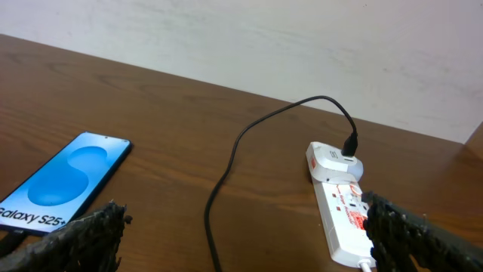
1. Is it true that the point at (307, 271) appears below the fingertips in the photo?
yes
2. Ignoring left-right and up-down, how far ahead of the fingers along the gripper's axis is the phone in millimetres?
127 mm
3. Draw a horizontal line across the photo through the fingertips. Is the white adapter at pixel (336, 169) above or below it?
above
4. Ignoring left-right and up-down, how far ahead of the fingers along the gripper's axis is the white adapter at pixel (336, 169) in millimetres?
197 mm
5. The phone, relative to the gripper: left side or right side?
left
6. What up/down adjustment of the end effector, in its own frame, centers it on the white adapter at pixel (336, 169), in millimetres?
down: 100 mm
